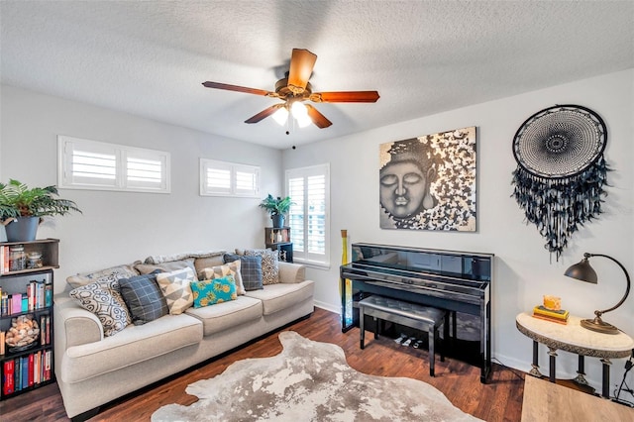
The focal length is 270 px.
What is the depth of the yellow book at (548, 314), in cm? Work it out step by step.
Endpoints: (533, 309), (568, 317)
True size: about 30.6 cm
Size in the image = sqrt((568 - 533)^2 + (317 - 309)^2) = 36 px
Distance from the camera = focal length * true size / size in the image = 270 * 30.6 / 36 = 229.5 cm
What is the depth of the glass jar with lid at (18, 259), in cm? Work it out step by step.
Endpoints: (17, 244), (18, 270)
True size: about 21.5 cm
Size in the image = sqrt((18 - 17)^2 + (270 - 244)^2) = 26 px
Distance from the camera = focal length * true size / size in the image = 270 * 21.5 / 26 = 223.3 cm
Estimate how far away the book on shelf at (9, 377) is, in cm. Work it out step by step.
Endpoints: (8, 360), (8, 395)
True size: about 28.1 cm
Size in the image = 395 - 360 = 35 px
Distance from the camera = focal length * true size / size in the image = 270 * 28.1 / 35 = 216.8 cm
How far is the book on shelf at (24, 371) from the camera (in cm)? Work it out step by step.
Endpoints: (24, 357), (23, 388)
True size: about 25.7 cm
Size in the image = sqrt((24 - 23)^2 + (388 - 357)^2) = 31 px
Distance from the camera = focal length * true size / size in the image = 270 * 25.7 / 31 = 223.8 cm
